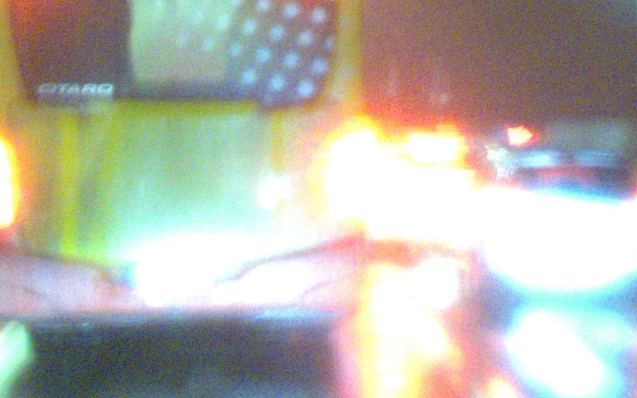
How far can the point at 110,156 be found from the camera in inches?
591

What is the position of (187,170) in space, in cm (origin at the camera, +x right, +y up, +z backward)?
(-84, 19, -1501)

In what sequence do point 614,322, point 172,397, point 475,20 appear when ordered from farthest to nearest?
1. point 475,20
2. point 614,322
3. point 172,397

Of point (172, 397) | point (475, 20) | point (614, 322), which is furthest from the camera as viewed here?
point (475, 20)

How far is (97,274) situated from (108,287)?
0.37 ft

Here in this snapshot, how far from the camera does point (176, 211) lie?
15.0 meters

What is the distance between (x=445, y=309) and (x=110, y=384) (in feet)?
48.2

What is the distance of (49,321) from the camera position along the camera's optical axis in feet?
49.7

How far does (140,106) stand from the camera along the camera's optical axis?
14990 mm

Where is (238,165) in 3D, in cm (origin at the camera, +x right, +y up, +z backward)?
(-52, 22, -1503)

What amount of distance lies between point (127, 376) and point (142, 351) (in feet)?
0.66

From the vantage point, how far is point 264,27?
15031 millimetres

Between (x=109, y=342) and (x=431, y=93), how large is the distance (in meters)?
54.6

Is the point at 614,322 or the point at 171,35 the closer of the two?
the point at 171,35

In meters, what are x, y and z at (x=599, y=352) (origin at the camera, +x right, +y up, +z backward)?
(2.56, -1.40, -21.34)

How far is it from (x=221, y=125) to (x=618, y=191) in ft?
23.9

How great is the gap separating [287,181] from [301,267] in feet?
1.84

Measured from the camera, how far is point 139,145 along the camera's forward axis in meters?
15.0

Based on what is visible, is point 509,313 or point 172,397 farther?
point 509,313

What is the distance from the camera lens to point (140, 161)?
14979mm

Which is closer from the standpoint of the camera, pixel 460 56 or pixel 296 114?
pixel 296 114

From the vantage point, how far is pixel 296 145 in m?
15.0

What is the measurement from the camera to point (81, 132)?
15012 millimetres
